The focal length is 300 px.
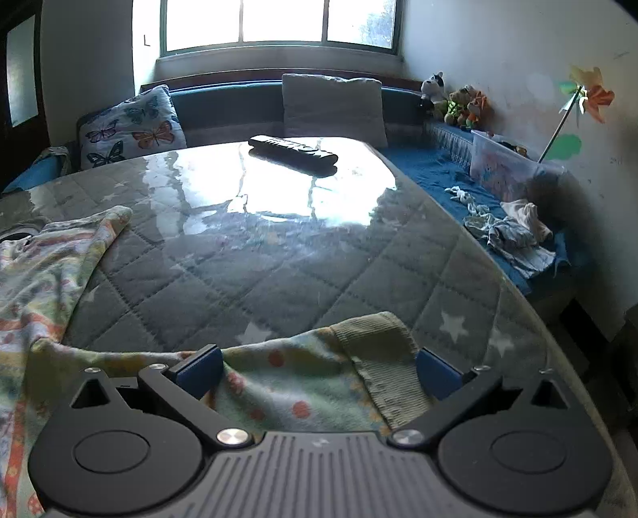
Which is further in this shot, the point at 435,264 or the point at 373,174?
the point at 373,174

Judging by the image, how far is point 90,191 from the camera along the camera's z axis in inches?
13.94

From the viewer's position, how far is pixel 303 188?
344mm

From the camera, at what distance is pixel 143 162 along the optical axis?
44.2 cm

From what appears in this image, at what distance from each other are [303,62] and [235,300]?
2498 millimetres

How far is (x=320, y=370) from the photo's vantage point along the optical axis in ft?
0.455

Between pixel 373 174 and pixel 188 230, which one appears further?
pixel 373 174

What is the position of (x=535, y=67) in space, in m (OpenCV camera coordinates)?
(1.056, -0.968, 0.952)

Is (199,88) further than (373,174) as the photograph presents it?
Yes

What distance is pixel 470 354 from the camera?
0.164 m

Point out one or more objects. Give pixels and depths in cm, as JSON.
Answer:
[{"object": "plastic box", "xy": [506, 168], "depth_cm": 105.2}, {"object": "round table", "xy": [280, 248], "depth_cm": 24.3}, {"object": "black remote", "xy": [292, 149], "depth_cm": 41.9}]

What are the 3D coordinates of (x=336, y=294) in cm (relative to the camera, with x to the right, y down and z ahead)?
(1.2, 2.4, 20.4)

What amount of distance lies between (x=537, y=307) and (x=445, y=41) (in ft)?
6.146

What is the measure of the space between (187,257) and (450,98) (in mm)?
1907

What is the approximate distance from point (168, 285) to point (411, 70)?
263.3cm

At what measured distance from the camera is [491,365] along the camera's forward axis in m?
0.156

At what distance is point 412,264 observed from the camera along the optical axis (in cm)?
23.5

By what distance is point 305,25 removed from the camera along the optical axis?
1988mm
